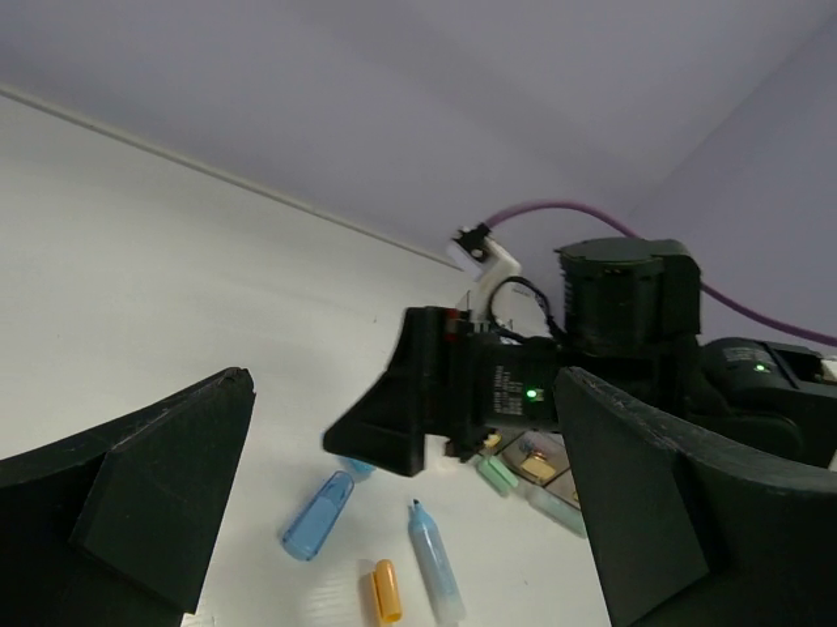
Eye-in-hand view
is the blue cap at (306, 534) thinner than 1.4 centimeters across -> nope
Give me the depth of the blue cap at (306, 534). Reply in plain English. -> It's roughly 36.1 centimeters from the lens.
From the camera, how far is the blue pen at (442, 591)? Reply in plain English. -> The depth is 40.4 centimeters.
